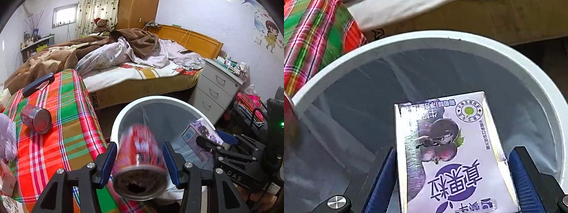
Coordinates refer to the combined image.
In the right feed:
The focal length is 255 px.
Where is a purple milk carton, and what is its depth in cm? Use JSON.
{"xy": [453, 163], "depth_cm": 10.9}
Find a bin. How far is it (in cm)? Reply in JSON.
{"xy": [556, 101], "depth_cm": 16.7}
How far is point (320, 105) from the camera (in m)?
0.22
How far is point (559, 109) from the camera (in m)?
0.16
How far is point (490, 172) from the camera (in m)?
0.10
